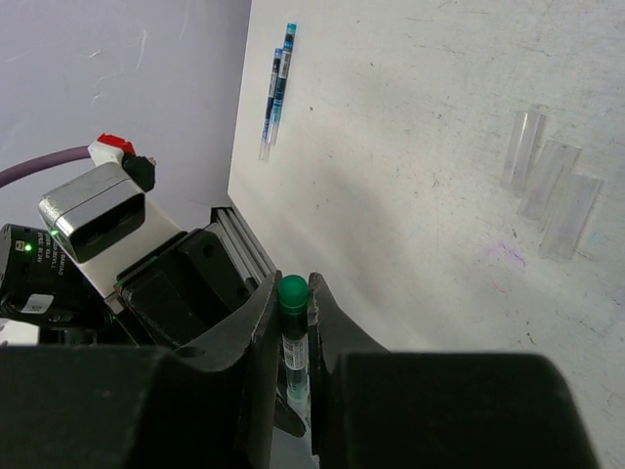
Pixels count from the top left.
At what distance from the camera does the spot at (297, 426) appear? Answer in millimetres.
It's about 220 millimetres away.

Does the spot at (488, 271) lie farther from the camera than the spot at (159, 81)?
No

For this image, determine the depth of the spot at (245, 117). Answer in millimetres.
Maybe 593 millimetres.

The spot at (498, 32) is how far from the camera? Answer in millimetres.
Estimated at 215 millimetres.

how far away is the spot at (428, 282) from the spot at (245, 117)
Answer in millimetres.
Just about 433 millimetres.

Tell me the distance from the camera to the spot at (505, 21). Answer in millimetres.
212 millimetres from the camera.

